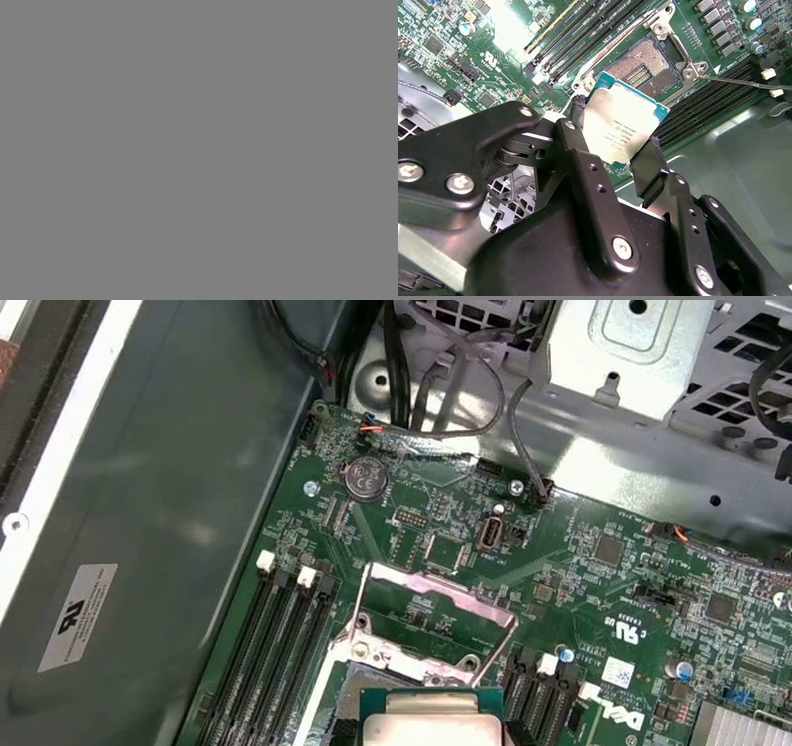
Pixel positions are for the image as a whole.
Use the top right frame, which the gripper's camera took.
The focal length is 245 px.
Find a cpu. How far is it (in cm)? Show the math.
Position in the image: (627, 116)
Endpoints: (585, 104), (646, 140)
Size in the image = √((646 − 585)² + (140 − 104)²) = 71 px
Real size ≈ 4.4 cm
Depth = focal length × real size ÷ size in the image = 245 × 4.4 ÷ 71 = 15.2 cm
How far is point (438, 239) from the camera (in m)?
0.058
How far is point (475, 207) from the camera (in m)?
0.061
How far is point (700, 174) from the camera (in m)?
0.220
